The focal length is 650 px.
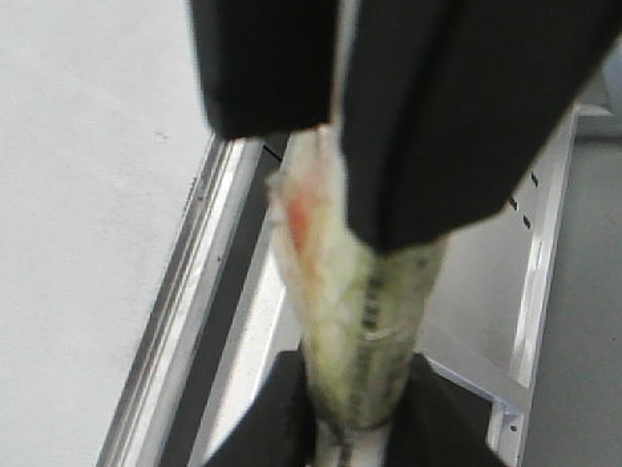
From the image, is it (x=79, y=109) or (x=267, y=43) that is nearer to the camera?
(x=267, y=43)

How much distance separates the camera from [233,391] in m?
0.235

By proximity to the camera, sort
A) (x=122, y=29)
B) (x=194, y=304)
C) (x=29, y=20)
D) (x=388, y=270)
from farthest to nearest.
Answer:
(x=194, y=304), (x=122, y=29), (x=29, y=20), (x=388, y=270)

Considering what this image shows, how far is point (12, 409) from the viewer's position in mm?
161

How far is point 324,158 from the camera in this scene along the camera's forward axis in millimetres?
79

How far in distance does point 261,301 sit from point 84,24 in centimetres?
11.5

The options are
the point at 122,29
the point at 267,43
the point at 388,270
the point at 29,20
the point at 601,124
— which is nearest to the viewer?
the point at 267,43

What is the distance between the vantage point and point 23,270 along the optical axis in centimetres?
16.0

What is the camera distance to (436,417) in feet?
0.293

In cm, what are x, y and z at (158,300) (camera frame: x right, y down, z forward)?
(-4.4, 1.9, 19.6)

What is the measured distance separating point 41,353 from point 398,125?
0.142 meters

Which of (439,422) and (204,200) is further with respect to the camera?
(204,200)

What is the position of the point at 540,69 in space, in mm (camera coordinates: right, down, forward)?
(17, -12, 47)

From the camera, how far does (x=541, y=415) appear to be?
0.881 meters

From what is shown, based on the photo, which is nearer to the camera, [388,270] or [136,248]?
[388,270]

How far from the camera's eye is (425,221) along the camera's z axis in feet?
0.191

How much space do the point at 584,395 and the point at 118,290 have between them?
0.822 meters

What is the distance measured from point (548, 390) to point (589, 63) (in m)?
0.921

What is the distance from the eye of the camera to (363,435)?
10.3 cm

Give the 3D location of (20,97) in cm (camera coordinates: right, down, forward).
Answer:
(-6.6, -3.1, 15.5)

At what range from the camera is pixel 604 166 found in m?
0.970

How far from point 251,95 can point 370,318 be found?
0.118 feet

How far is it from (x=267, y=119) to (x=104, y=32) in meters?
0.119
